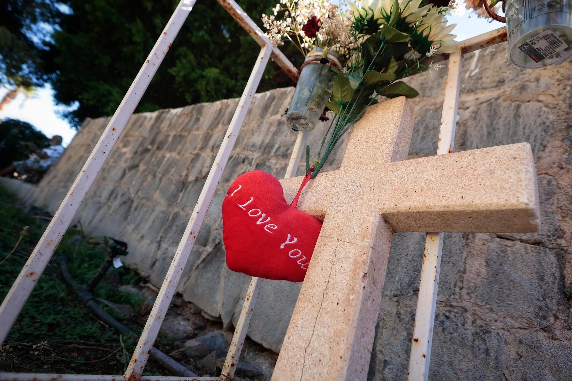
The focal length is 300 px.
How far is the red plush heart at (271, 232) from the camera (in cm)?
71.5
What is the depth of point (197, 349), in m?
1.275
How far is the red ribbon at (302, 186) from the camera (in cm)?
81.9
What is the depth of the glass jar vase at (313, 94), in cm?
91.0
